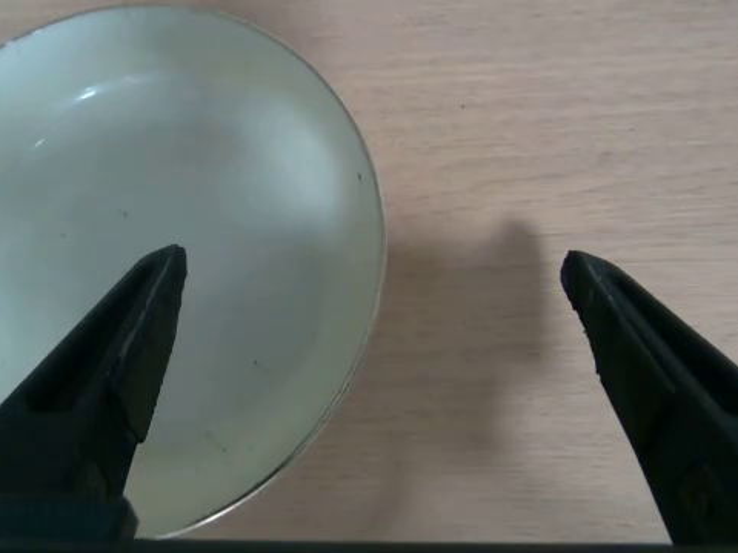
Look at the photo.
what's the real distance the spot at x=268, y=361 to the spot at x=635, y=404
Use centimeters. -> My estimate is 10.5 cm.
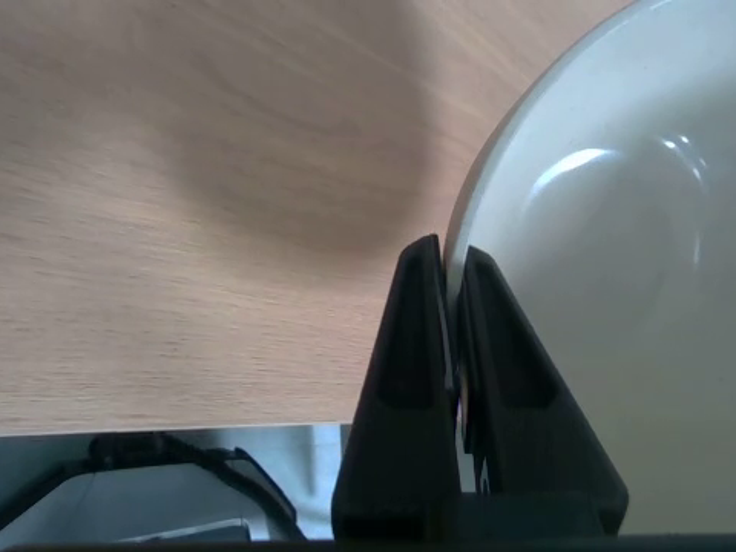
what's the real distance the spot at x=661, y=36 to the spot at x=643, y=163
Use centimeters. -> My estimate is 3.7 cm.
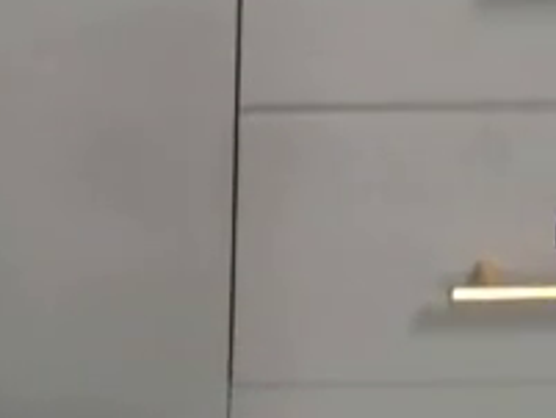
what's the real distance the spot at x=507, y=70 to the spot at x=507, y=264
Use centimeters. -> My estimate is 13.4 cm.
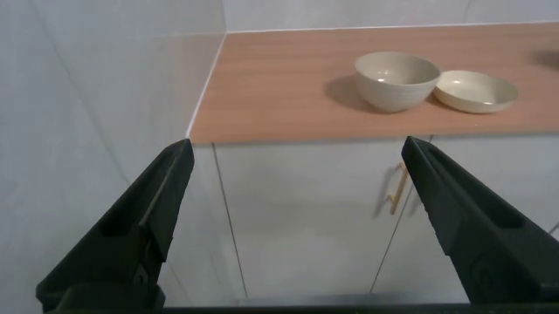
what's the real distance the spot at x=311, y=215 to the spot at x=119, y=106
Use centimeters. -> My estimate is 44.5 cm.
